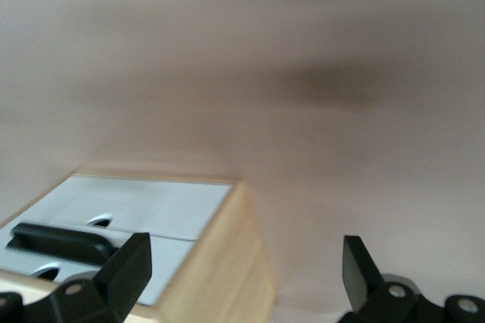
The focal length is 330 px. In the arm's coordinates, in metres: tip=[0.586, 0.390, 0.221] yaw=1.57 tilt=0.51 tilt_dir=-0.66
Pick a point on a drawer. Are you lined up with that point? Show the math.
Drawer: pixel (175, 209)
Spot straight below the gripper: (327, 79)
Offset right in the picture ≈ -0.183 m
Offset up in the picture ≈ -0.186 m
Picture right, in the arm's axes = (cos(yaw), sin(yaw)) = (cos(1.57), sin(1.57)) = (0.001, 1.000)
Picture up, in the arm's axes = (-sin(yaw), cos(yaw)) = (-1.000, 0.001)
Move = offset right * picture right + offset up * picture up = -0.183 * (0.001, 1.000) + (-0.186) * (-1.000, 0.001) = (0.186, -0.183) m
Target = tip + move = (0.586, 0.390) + (0.186, -0.183) = (0.772, 0.207) m
Length of the move = sqrt(0.186^2 + (-0.183)^2) = 0.261 m
Lined up (within 0.02 m)? 0.261 >= 0.02, so no
